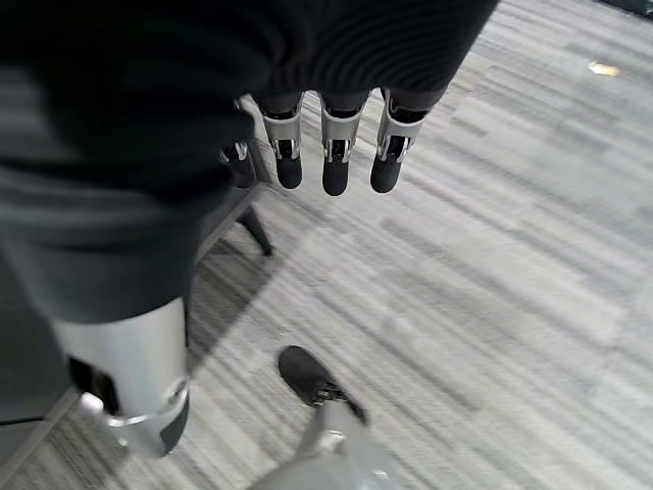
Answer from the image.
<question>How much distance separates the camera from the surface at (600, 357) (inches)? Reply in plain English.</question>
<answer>The camera is separated from the surface at (600, 357) by 20.9 inches.</answer>
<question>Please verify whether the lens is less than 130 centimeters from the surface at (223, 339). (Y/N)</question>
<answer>Y</answer>
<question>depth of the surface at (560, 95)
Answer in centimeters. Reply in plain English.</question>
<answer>Looking through the camera, the surface at (560, 95) is about 74.6 centimeters away.</answer>
